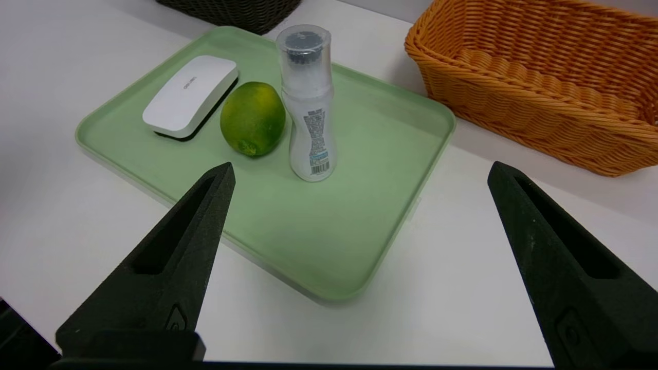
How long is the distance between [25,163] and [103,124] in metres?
0.089

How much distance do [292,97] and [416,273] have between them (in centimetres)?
18.4

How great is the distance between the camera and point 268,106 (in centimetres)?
33.4

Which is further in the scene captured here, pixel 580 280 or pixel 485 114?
pixel 485 114

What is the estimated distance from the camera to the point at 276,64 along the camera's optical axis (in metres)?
0.460

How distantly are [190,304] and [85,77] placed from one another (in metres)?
0.515

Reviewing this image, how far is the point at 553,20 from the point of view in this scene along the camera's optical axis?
1.302 ft

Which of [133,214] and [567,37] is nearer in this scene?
[133,214]

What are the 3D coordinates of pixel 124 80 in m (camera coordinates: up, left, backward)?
(0.146, 0.283, -0.452)

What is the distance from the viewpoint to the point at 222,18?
0.500 metres

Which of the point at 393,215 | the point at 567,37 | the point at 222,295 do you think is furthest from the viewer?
the point at 567,37

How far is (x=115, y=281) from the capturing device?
0.070 m

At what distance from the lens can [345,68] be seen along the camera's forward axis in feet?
1.426

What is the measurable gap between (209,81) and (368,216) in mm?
246

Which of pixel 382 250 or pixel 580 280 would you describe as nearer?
pixel 580 280

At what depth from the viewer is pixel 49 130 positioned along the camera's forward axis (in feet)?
1.317

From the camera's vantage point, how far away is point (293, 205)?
0.333 meters

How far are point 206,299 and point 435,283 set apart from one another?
19.8 cm

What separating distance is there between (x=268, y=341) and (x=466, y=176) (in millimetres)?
251

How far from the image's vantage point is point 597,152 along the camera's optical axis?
323 mm

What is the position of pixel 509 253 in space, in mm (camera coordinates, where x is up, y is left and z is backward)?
(-60, -163, -303)

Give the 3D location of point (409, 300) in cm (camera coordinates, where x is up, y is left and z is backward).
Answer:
(-9.6, -6.6, -28.2)

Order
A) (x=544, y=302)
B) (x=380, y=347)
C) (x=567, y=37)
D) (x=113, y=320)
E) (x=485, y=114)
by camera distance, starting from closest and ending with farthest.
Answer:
(x=113, y=320)
(x=544, y=302)
(x=380, y=347)
(x=485, y=114)
(x=567, y=37)
